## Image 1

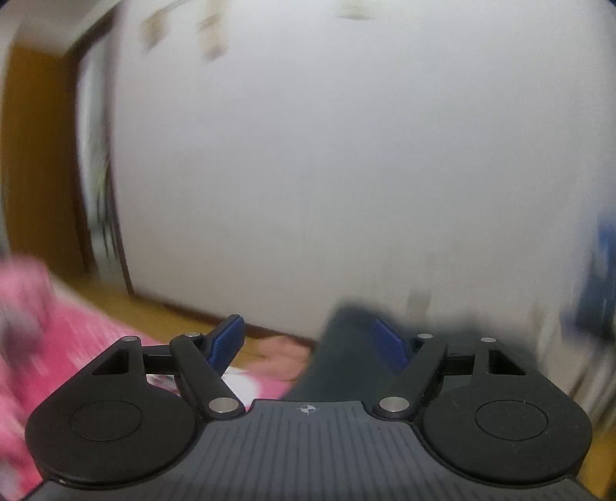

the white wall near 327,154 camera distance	94 cm
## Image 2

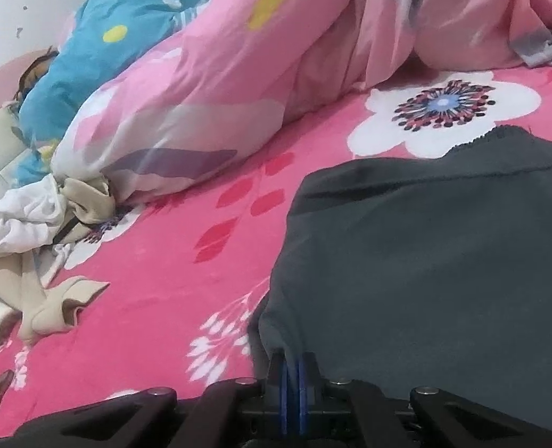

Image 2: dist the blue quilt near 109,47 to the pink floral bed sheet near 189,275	61 cm
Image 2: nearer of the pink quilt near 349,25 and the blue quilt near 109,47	The pink quilt
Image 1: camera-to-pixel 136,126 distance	120 cm
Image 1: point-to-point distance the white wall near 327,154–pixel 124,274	146 cm
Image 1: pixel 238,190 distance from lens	109 cm
